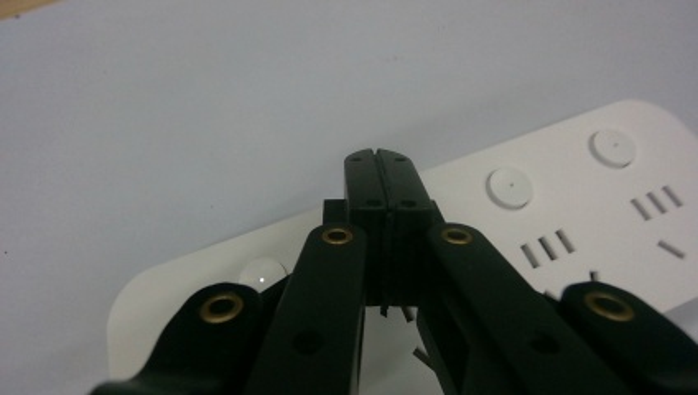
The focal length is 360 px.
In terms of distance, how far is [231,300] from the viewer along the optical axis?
62mm

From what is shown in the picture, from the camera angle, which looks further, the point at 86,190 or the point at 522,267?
the point at 86,190

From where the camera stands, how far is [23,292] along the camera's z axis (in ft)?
0.44

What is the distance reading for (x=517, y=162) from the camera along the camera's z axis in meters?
0.12

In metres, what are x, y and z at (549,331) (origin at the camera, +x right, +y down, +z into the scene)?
(0.029, 0.020, 0.052)

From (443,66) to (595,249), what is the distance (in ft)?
0.38

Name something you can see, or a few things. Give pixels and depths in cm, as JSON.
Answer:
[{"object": "strip", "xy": [578, 204], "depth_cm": 11.6}]

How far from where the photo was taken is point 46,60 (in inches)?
7.33

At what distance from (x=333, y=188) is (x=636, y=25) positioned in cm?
19.3

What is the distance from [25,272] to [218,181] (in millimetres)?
80

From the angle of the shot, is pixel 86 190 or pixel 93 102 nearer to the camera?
pixel 86 190

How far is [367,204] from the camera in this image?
0.273 ft

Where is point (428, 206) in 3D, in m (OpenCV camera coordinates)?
(0.018, 0.002, 0.082)

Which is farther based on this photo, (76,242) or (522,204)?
(76,242)

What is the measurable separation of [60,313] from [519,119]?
20.8 centimetres

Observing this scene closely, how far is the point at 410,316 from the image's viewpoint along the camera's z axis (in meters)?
0.10

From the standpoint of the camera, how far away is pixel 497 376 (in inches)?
1.97

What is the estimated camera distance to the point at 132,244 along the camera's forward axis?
5.63 inches
